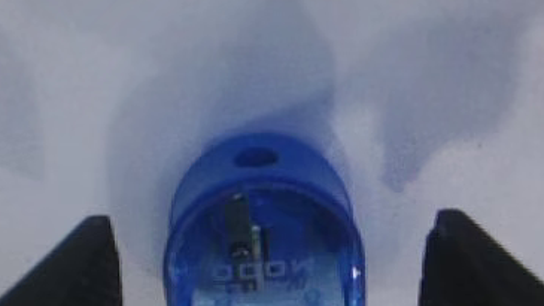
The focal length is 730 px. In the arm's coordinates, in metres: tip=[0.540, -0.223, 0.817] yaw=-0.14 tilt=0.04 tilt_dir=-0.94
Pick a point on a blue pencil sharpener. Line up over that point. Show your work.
Blue pencil sharpener: pixel (263, 250)
Spot straight below the gripper: (267, 220)
Offset right in the image ≈ -0.001 m
Offset up in the image ≈ -0.006 m
Image right, in the arm's axes = (cos(yaw), sin(yaw)) = (cos(-0.14), sin(-0.14)) = (0.990, -0.140)
Image up, in the arm's axes = (-sin(yaw), cos(yaw)) = (0.140, 0.990)
Move = offset right × image right + offset up × image up = -0.001 × (0.990, -0.140) + (-0.006) × (0.140, 0.990) = (-0.002, -0.006) m
Target = tip + move = (0.540, -0.223) + (-0.002, -0.006) = (0.538, -0.229) m
Length of the move = √((-0.002)² + (-0.006)²) = 0.006 m
Lined up already (within 0.02 m)? 0.006 < 0.02, so yes
